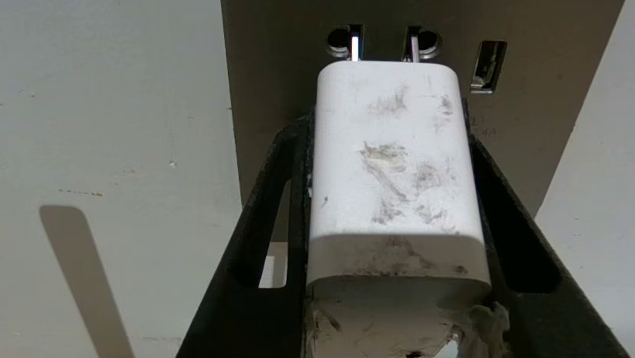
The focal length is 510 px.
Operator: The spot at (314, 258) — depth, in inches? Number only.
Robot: 3.5
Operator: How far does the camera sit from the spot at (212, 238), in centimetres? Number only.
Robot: 17.7
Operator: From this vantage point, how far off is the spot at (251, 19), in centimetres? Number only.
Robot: 11.3
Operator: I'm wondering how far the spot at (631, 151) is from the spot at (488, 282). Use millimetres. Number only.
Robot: 93
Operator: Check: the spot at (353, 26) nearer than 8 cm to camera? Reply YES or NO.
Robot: NO
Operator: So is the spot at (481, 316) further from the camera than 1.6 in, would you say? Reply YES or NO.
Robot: YES
